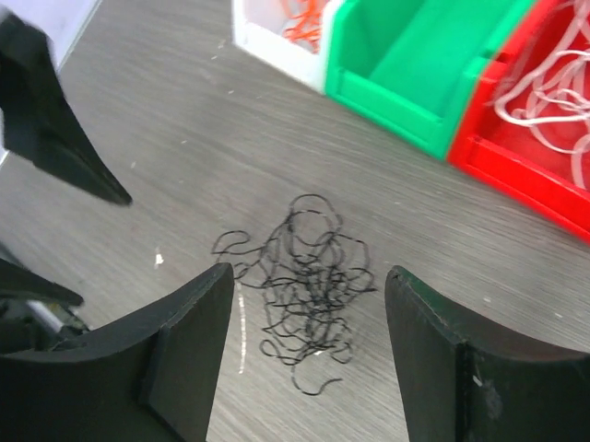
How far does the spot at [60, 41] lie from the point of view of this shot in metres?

About 0.584 metres.

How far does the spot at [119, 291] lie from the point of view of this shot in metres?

About 0.416 metres.

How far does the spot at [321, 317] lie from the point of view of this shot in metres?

About 0.322 metres.

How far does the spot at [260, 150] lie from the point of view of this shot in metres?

About 0.390 metres.

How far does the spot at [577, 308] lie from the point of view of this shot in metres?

About 0.253 metres.

